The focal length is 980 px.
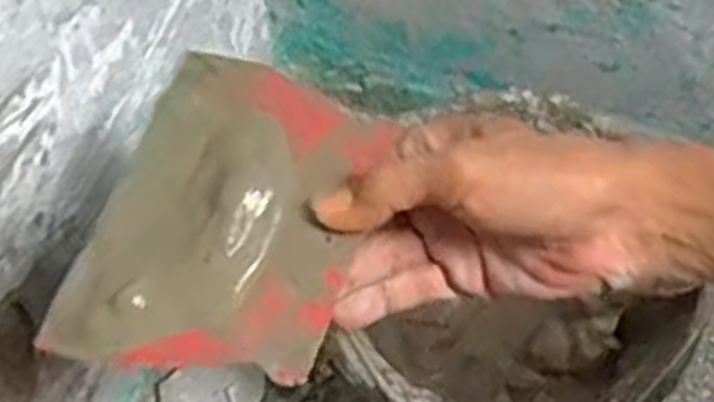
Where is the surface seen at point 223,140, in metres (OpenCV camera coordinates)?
(-0.066, -0.030, 0.483)

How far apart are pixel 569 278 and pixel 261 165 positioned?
0.154 meters

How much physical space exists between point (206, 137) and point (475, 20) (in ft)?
1.285

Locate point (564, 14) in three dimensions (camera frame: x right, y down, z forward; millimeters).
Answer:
(163, -146, 768)

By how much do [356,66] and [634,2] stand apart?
28.4 centimetres

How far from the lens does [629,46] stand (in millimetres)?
773

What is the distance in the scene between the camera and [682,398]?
797 millimetres

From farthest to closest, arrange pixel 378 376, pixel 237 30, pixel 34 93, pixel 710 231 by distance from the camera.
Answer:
pixel 237 30, pixel 378 376, pixel 34 93, pixel 710 231

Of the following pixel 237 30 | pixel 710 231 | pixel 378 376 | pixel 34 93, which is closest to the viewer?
pixel 710 231

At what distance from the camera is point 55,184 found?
61.9cm

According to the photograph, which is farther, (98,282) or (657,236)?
(98,282)

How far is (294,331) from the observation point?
439mm

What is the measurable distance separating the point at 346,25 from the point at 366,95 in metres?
0.090

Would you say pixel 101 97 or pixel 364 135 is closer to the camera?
pixel 364 135

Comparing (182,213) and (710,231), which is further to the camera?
(182,213)

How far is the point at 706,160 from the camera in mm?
403

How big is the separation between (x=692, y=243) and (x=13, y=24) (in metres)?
0.370

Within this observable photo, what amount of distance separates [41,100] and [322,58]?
38.6 centimetres

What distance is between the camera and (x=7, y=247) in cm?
58.6

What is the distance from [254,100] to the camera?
0.493 m

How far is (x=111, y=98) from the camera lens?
66.1 centimetres

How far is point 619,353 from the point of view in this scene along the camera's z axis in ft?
2.320

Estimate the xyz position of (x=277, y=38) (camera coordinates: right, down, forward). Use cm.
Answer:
(-7.3, -15.1, 90.9)
